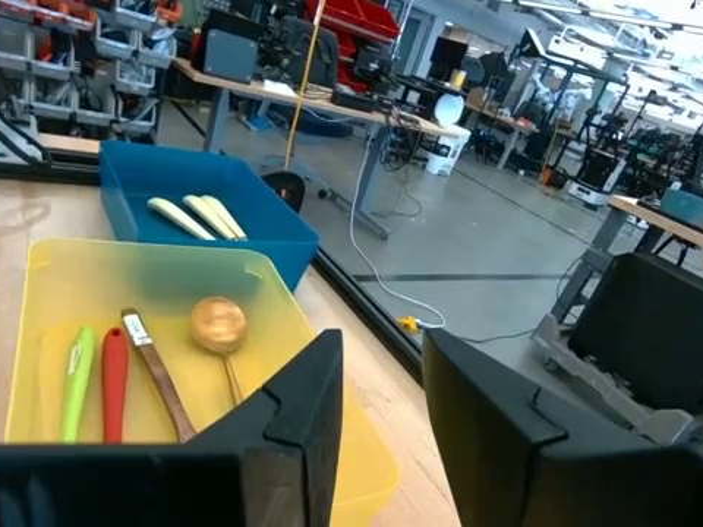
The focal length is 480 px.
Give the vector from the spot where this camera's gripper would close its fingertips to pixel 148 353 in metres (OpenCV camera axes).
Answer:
(-0.159, 0.049, 0.237)

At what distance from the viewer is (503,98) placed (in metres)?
5.386

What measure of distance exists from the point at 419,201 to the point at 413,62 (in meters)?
1.965

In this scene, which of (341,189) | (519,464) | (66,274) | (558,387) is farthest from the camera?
(341,189)

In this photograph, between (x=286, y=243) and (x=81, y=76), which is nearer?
(x=286, y=243)

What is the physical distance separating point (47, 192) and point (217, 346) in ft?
1.054

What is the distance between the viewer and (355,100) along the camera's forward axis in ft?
8.692

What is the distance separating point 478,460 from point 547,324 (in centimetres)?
256.9

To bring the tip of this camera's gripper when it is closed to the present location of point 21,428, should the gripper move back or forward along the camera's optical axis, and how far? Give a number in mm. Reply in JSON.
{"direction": "forward", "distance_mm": 133}

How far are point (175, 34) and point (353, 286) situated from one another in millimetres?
2001

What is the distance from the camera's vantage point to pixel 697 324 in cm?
187.5

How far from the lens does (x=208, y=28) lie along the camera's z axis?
2.004m

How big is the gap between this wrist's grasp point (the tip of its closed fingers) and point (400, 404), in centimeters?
31.9

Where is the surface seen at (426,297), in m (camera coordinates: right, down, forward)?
(0.423, 0.195, 2.681)

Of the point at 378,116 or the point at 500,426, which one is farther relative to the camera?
the point at 378,116

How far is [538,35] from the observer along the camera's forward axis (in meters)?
5.168

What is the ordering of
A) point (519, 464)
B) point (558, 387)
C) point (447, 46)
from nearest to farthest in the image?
point (519, 464) → point (558, 387) → point (447, 46)

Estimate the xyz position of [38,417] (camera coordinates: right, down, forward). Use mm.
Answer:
(-194, 96, 283)

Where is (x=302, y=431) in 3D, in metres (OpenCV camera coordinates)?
(-0.006, 0.022, 0.060)

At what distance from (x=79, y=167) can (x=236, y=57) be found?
1.761 meters

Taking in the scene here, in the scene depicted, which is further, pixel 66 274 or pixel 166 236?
pixel 166 236

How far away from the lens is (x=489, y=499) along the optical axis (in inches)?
2.79

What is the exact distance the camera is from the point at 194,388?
0.346m

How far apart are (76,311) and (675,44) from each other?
5723 mm

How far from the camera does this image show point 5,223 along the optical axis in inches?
17.72

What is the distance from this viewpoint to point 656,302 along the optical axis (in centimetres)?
199.6

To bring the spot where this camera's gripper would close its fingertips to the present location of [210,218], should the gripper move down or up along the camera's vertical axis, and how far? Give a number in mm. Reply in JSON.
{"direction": "up", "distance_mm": 73}
